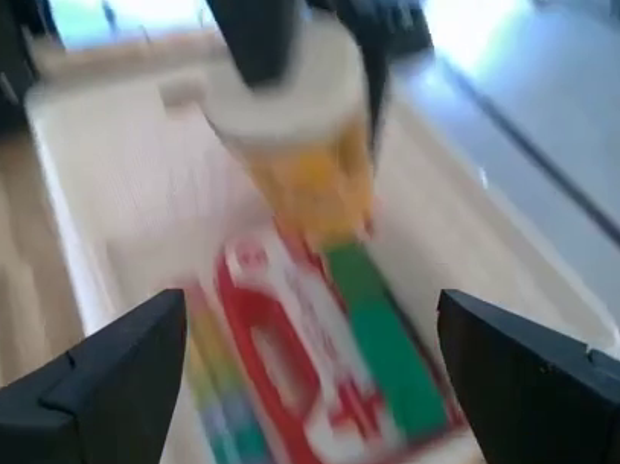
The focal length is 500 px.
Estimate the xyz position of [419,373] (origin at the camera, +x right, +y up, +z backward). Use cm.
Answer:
(8.9, -11.6, -41.7)

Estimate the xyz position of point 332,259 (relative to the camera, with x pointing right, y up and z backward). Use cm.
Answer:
(2.1, -2.6, -48.0)

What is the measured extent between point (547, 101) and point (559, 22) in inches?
28.94

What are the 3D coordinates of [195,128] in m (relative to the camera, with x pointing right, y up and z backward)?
(-0.118, 0.107, -0.500)

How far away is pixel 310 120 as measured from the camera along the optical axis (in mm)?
130

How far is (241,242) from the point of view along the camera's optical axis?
19.05 inches

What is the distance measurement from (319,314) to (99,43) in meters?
0.61

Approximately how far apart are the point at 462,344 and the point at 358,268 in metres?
0.37

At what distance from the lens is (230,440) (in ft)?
1.44

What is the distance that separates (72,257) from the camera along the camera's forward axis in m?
0.31

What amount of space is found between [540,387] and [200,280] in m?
0.48

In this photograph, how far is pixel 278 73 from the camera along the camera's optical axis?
13.5 centimetres

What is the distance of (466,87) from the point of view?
2277 millimetres

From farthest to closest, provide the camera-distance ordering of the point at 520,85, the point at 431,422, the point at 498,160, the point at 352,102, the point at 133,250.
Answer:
the point at 520,85 > the point at 498,160 > the point at 133,250 > the point at 431,422 > the point at 352,102

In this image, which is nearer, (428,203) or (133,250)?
(428,203)

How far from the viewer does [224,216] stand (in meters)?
0.60

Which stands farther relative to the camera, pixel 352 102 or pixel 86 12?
pixel 86 12

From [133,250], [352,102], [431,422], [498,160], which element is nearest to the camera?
[352,102]

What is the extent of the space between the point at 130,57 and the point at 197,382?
0.55 meters

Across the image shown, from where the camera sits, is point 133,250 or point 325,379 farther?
point 133,250

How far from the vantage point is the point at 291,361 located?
0.43 metres

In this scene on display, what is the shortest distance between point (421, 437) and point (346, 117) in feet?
1.08

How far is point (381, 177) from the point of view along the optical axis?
51.1cm
